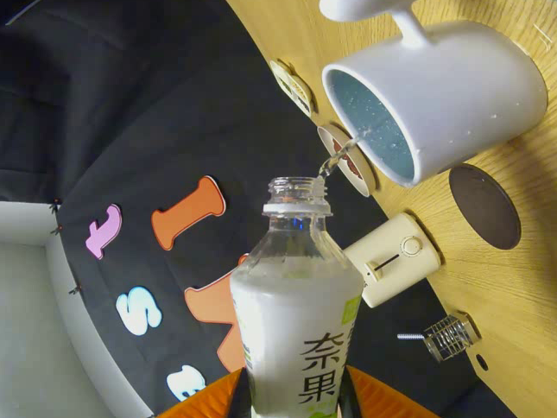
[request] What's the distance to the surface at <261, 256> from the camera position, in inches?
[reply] 4.1 in.
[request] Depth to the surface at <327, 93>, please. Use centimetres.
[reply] 12.9 cm.
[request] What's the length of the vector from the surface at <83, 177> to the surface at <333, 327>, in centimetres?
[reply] 161.3 cm.
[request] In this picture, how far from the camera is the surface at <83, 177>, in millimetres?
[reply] 1265 mm.
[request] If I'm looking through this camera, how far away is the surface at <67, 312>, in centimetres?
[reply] 170.1 cm.
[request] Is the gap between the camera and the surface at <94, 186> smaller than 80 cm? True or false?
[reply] False.
